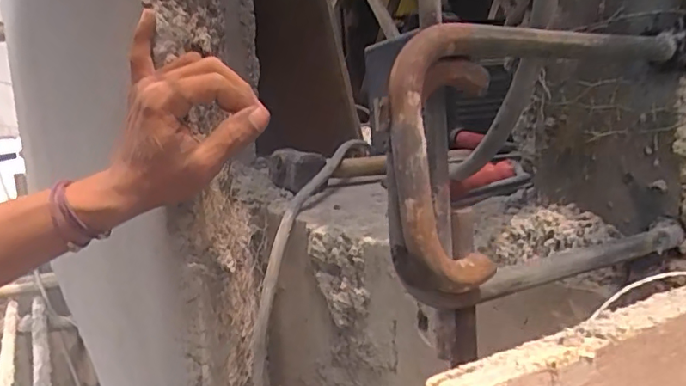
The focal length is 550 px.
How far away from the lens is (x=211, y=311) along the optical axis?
0.46 meters

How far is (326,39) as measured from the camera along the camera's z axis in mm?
1015

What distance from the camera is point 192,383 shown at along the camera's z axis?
0.45 metres

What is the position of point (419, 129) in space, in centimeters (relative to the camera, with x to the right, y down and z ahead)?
(2.1, -1.8, 15.7)

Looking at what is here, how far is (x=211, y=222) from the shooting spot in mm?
487

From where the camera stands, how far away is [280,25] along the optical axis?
45.21 inches

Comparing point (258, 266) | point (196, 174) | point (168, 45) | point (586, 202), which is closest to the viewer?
point (586, 202)

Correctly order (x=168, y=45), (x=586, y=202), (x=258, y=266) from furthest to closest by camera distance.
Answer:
(x=258, y=266), (x=168, y=45), (x=586, y=202)

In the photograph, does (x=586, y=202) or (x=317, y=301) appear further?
(x=317, y=301)

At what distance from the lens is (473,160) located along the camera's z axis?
0.34 m

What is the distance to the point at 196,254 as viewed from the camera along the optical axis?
0.45 metres

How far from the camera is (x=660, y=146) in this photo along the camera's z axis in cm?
25.7

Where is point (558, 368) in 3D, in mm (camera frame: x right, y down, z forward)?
(48, 39, 127)

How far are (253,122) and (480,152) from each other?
0.15 meters

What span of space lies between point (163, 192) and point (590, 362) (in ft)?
1.01

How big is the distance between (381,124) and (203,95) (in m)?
0.62

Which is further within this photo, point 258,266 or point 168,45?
point 258,266

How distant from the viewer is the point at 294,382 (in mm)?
566

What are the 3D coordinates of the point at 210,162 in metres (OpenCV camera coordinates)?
(-0.089, -0.021, 0.363)

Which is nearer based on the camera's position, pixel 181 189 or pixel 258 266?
pixel 181 189

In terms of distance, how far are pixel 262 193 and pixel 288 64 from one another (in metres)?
0.69

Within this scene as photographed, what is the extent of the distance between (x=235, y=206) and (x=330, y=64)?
561 millimetres

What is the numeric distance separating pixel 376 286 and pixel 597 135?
19.5cm
